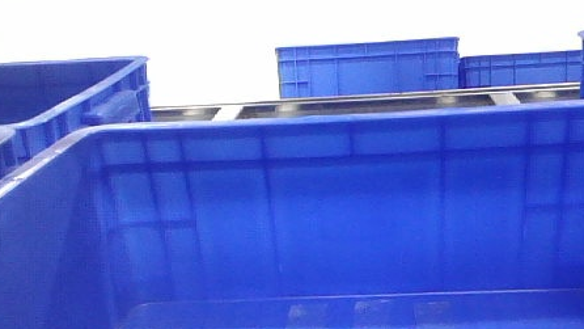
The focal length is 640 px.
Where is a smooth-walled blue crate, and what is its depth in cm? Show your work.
Position in the image: (401, 64)
Opposite edges: (279, 73), (457, 63)
Size in the image = sqrt((457 - 279)^2 + (73 - 63)^2) = 178 px
Real size ≈ 39.2 cm
Distance from the camera = focal length * real size / size in the image = 640 * 39.2 / 178 = 140.9 cm
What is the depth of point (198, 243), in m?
0.527
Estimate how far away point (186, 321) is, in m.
0.523
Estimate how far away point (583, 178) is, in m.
0.489
